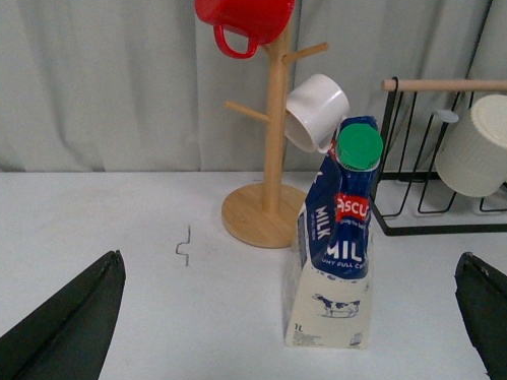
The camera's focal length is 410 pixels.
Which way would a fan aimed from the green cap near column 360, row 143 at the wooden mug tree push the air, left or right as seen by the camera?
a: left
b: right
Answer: a
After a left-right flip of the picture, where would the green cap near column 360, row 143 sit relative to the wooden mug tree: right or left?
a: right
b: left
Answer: b
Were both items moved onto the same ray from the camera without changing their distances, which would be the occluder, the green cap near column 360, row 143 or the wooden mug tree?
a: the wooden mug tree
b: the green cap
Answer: b
